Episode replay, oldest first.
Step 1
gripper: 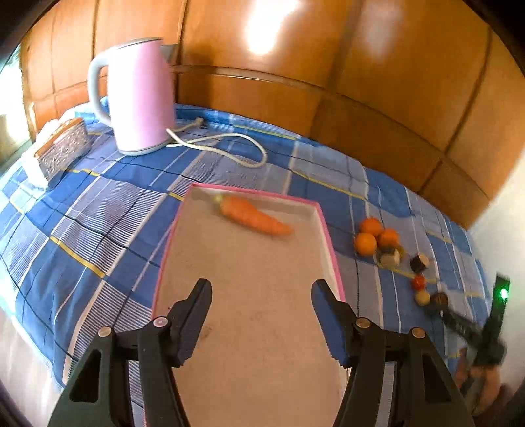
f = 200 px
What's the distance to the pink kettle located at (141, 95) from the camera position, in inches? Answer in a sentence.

The pink kettle located at (141, 95) sits about 10.2 in away.

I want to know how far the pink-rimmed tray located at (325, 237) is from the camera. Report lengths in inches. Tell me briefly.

Roughly 10.1 in from the viewpoint.

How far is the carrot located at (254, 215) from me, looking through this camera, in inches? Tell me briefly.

Approximately 10.4 in.

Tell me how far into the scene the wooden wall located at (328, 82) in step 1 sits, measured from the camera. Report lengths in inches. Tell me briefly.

Approximately 13.8 in.

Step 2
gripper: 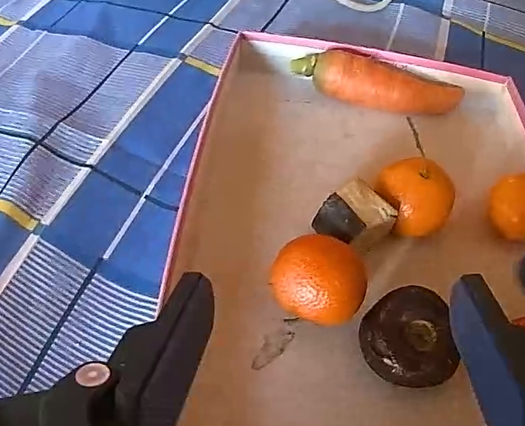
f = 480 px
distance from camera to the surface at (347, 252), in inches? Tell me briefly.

Close to 7.5 in.

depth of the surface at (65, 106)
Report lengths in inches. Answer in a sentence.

It's roughly 11.3 in from the lens.

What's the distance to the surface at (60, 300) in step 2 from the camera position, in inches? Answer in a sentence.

I'd say 8.3 in.

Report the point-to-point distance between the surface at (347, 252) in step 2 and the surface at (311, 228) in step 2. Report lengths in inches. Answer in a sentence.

That's roughly 1.9 in.

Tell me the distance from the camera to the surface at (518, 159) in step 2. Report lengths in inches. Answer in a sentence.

The camera is 10.3 in from the surface at (518, 159) in step 2.

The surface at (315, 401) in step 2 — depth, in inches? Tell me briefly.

Looks like 7.3 in.

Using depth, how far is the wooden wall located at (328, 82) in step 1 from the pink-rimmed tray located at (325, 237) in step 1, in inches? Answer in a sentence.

They're about 14.3 in apart.

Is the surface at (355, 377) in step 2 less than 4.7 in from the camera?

No

